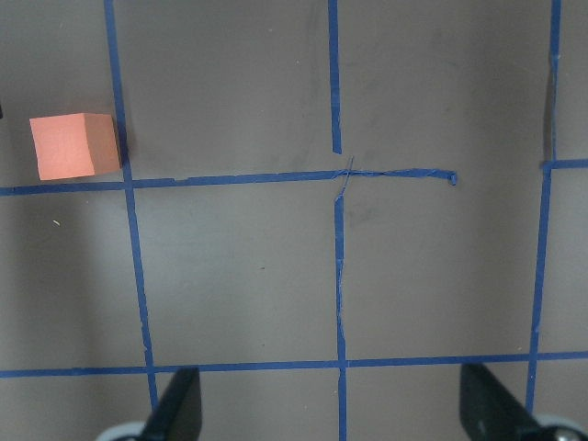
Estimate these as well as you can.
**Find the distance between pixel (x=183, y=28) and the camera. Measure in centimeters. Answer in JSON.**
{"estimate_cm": 46}

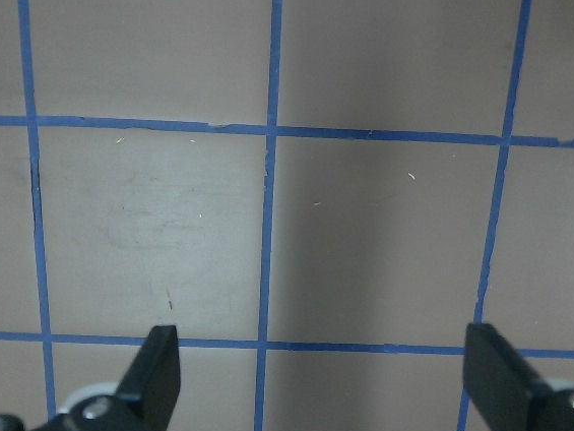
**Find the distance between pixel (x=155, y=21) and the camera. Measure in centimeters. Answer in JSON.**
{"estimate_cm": 46}

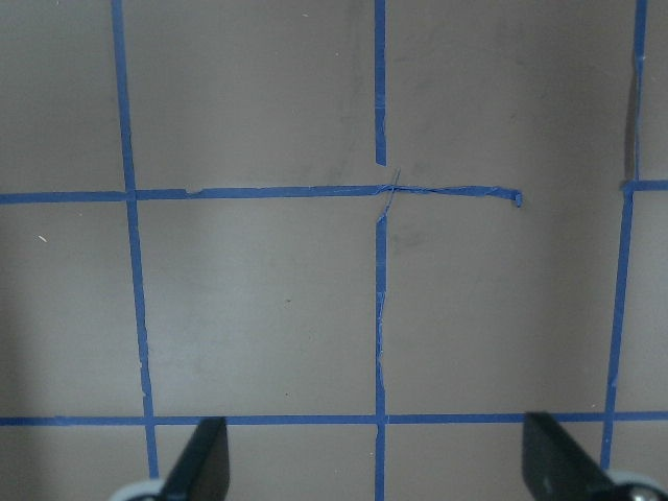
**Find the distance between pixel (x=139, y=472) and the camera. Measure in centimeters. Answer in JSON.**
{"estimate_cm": 52}

